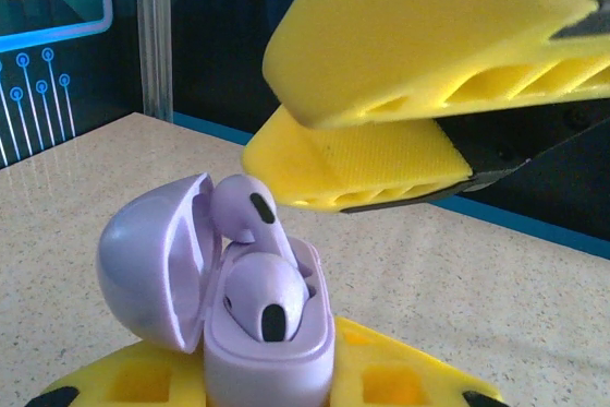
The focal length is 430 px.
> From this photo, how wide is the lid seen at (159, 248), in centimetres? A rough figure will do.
About 2 centimetres.
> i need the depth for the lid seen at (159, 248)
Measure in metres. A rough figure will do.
About 0.06 metres.
